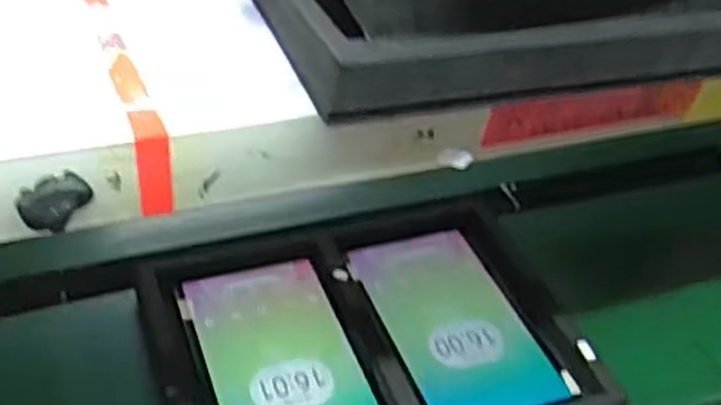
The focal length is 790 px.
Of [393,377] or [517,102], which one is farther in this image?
[393,377]

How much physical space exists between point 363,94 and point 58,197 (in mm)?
139

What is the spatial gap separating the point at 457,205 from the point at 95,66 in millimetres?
672

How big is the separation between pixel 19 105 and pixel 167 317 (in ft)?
1.614

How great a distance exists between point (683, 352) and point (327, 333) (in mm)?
693

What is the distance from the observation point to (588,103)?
0.443 metres

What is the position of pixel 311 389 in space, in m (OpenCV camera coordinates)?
(-0.051, 0.179, 0.775)

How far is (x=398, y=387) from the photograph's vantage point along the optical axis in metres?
0.793

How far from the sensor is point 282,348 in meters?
0.802

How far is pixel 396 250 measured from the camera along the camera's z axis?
3.099 feet

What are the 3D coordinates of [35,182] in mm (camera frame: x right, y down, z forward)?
(-140, -9, 325)

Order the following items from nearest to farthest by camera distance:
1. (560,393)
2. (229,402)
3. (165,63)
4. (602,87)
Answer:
(165,63), (602,87), (229,402), (560,393)

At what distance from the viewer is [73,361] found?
31.87 inches

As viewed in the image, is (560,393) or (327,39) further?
(560,393)

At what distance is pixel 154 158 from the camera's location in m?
0.342

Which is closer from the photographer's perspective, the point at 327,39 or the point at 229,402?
the point at 327,39

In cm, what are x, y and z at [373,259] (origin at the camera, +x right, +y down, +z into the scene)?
(1.2, 6.5, 92.7)

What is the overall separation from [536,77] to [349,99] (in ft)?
0.337

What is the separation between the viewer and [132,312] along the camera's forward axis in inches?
32.96

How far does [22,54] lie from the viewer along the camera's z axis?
36.9 centimetres

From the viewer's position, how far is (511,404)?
2.646 ft

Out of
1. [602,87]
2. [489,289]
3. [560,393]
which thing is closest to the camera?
[602,87]

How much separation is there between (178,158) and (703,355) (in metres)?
1.100
